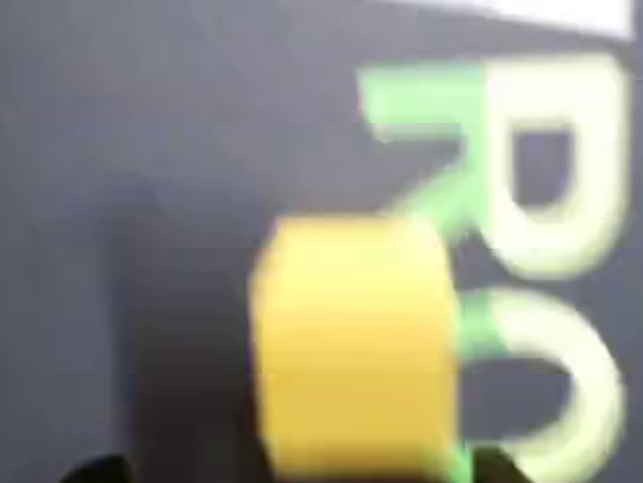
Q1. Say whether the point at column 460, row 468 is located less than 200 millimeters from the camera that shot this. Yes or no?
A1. Yes.

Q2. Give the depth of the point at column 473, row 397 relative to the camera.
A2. Approximately 117 millimeters.

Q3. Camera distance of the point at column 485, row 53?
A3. Approximately 98 millimeters.

